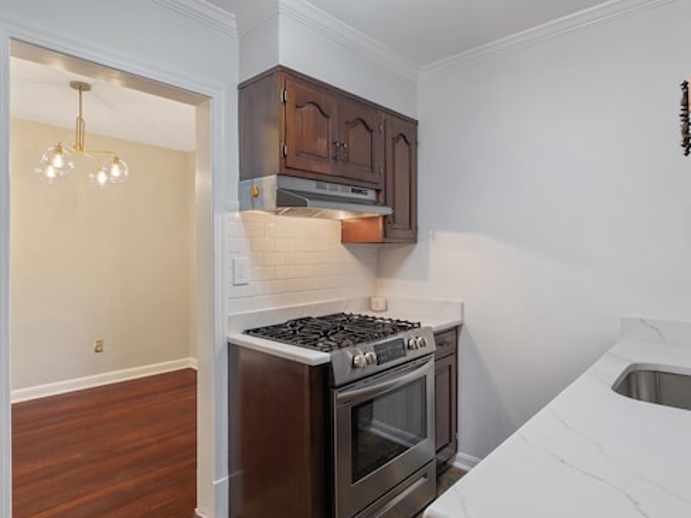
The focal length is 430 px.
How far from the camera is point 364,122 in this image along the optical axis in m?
2.47

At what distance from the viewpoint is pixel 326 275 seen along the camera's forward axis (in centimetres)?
277

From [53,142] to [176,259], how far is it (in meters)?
1.63

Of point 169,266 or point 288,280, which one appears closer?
point 288,280

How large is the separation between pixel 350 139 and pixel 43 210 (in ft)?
10.2

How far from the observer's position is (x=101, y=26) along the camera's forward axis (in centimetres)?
174

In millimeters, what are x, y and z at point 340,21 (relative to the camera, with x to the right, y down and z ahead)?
(-29, -1233, 2242)

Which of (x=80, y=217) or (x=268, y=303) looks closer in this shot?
(x=268, y=303)

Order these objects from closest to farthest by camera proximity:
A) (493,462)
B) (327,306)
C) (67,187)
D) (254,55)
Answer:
(493,462), (254,55), (327,306), (67,187)

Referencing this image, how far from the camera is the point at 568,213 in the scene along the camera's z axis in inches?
91.5

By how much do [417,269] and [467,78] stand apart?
123cm

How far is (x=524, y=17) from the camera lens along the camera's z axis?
2260mm

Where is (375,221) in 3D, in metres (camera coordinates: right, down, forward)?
(0.18, -0.23, 2.63)

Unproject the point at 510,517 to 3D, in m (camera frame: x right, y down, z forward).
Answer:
(0.26, 0.41, 0.69)

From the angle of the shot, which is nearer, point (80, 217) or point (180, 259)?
point (80, 217)

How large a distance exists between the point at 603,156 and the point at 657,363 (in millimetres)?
1087

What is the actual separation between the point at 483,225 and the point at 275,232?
1.23 meters

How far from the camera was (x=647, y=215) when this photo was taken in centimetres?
211

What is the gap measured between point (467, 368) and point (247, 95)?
6.63ft

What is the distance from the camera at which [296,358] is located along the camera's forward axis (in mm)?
1762

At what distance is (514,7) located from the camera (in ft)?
7.09

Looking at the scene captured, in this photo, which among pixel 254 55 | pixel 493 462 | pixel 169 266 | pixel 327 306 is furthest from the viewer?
pixel 169 266

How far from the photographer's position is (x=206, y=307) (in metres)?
2.14
